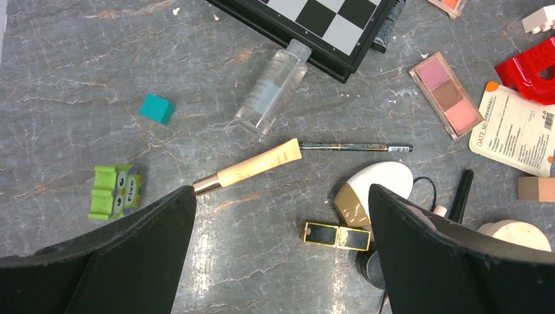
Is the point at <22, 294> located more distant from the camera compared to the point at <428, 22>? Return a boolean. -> False
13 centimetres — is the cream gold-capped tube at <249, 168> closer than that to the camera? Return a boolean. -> False
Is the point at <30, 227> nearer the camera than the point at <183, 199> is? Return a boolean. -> False
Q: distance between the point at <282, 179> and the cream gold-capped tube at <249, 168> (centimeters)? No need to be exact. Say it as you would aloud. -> Four centimetres.
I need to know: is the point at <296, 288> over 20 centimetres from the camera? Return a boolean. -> True
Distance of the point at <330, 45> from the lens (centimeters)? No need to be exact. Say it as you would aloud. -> Thirty-three centimetres.
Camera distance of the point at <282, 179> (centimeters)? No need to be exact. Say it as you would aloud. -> Thirty-five centimetres.
